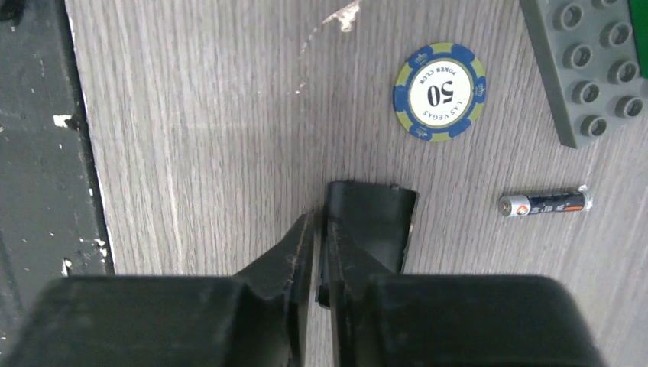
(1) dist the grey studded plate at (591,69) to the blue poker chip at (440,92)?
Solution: Close to 62 millimeters.
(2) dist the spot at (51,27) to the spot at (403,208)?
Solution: Close to 150 millimeters.
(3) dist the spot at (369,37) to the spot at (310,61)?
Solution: Close to 25 millimeters.
